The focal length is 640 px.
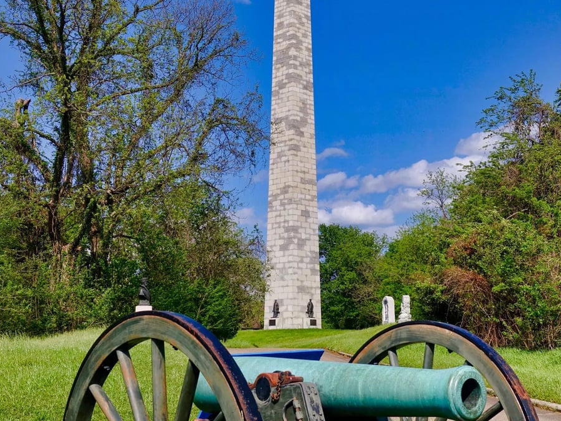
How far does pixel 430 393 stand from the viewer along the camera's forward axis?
2.49m

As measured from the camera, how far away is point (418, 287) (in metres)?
20.0

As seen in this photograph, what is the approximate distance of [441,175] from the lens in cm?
3790

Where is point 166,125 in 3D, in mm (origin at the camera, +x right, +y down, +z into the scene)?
(-3331, -2472, 18669)

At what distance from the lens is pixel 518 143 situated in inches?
938

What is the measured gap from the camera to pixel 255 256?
97.3 feet

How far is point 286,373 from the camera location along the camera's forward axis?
113 inches

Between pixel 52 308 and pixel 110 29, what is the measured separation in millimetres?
7920

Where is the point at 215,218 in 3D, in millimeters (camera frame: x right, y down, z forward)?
(-2618, 302, 25639)

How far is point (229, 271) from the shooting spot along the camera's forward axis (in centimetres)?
2624

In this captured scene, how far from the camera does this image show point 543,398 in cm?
851

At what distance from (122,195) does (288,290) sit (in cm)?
1606

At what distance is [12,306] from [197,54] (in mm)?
9619

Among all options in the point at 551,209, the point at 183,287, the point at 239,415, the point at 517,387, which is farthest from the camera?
the point at 183,287

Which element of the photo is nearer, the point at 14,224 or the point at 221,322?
the point at 14,224

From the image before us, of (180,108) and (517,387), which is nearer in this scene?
(517,387)

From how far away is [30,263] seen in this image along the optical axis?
17.6 m

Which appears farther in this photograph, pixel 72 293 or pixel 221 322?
pixel 221 322

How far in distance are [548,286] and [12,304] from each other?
473 inches

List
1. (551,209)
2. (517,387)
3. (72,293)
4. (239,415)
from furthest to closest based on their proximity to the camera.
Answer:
1. (72,293)
2. (551,209)
3. (517,387)
4. (239,415)

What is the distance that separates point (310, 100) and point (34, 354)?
25767 mm

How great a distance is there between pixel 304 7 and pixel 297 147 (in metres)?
8.01

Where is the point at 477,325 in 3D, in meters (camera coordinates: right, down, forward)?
(5.19, 3.03, 16.69)
